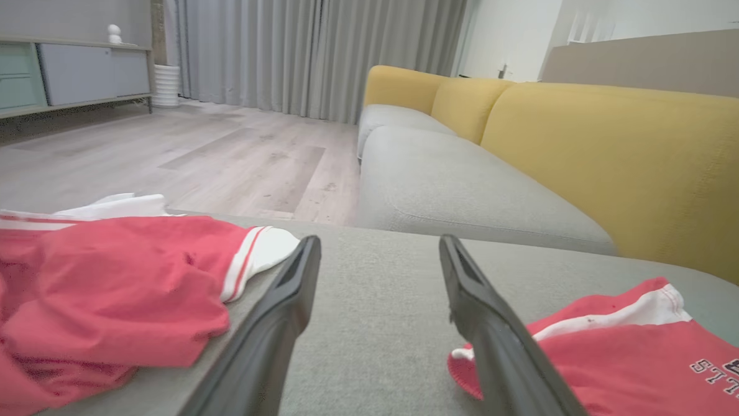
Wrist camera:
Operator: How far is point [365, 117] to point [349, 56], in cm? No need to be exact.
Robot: 168 centimeters
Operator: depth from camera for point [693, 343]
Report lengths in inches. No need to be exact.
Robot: 10 inches
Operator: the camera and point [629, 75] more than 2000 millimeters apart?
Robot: no
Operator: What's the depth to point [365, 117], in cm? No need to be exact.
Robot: 215 centimeters
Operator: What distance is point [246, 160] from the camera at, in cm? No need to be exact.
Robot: 184 centimeters
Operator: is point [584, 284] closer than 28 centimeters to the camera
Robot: no
